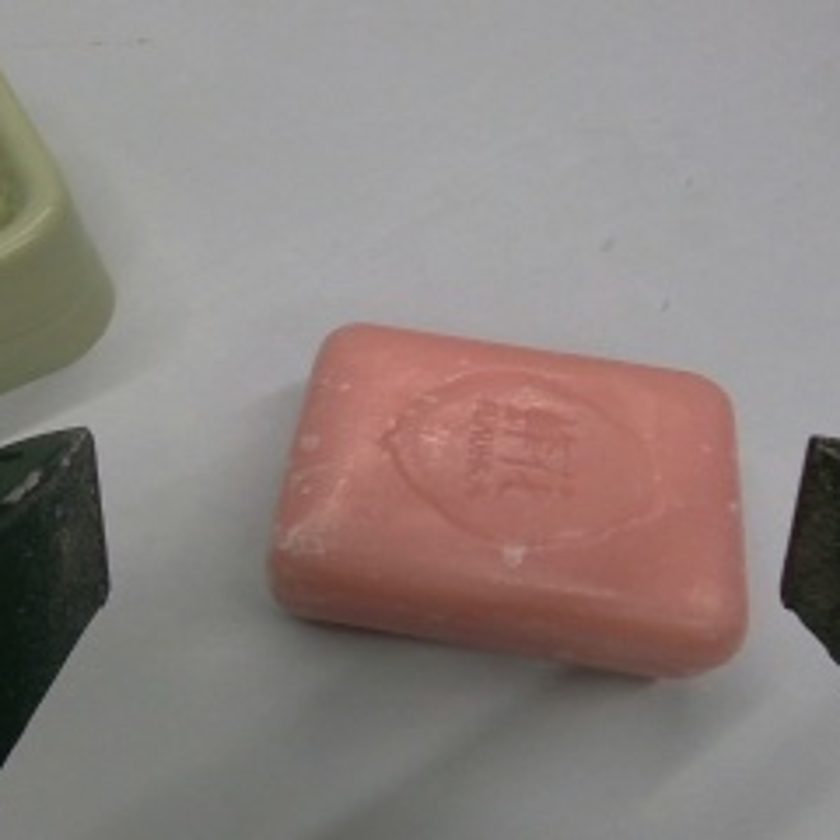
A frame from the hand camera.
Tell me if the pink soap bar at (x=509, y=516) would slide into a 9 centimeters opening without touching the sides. Yes
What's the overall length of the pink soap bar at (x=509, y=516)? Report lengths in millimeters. 74 millimeters
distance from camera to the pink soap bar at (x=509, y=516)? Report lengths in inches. 4.8 inches
